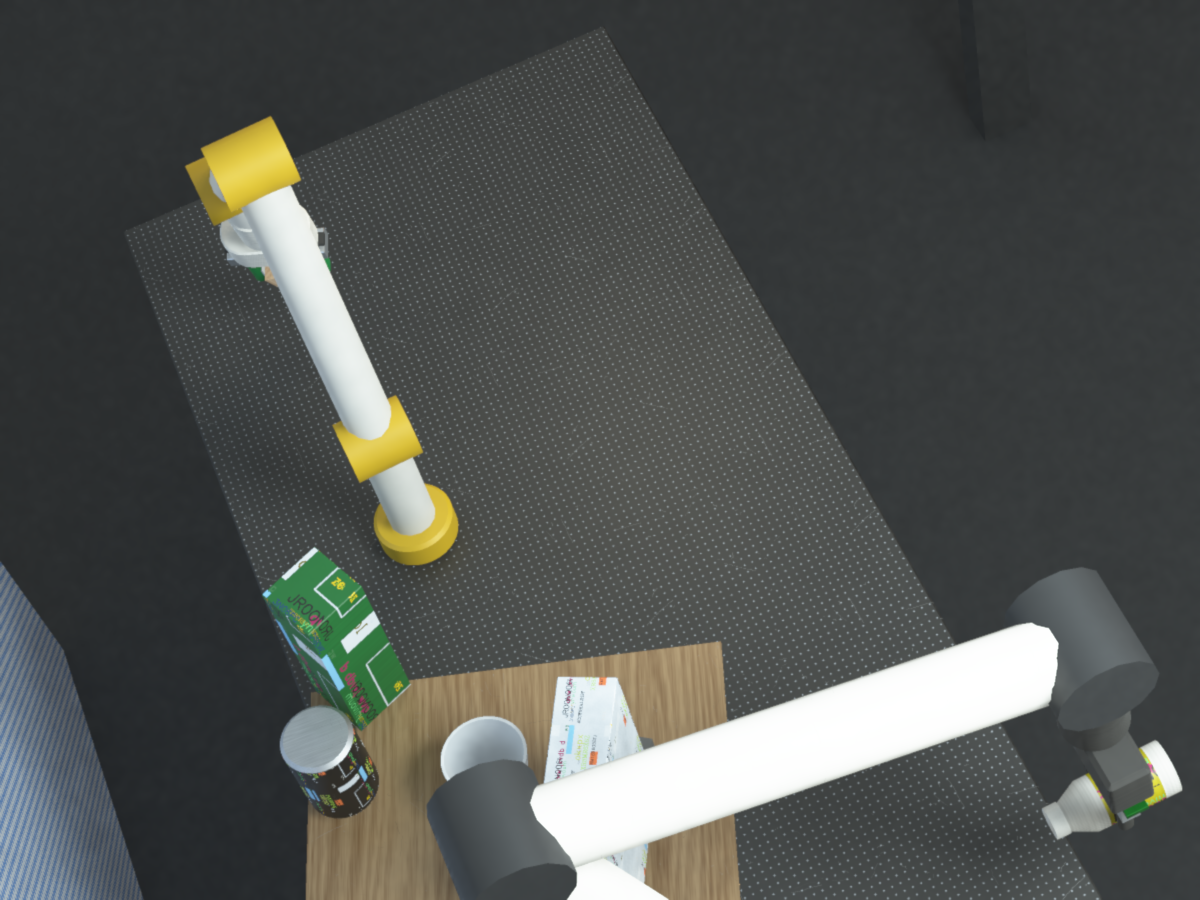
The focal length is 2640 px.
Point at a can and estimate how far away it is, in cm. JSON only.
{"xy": [329, 762], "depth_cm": 255.4}
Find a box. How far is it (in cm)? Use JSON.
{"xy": [337, 638], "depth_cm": 257.0}
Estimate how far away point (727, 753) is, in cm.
197.1
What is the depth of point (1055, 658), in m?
2.022
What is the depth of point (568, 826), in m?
1.941
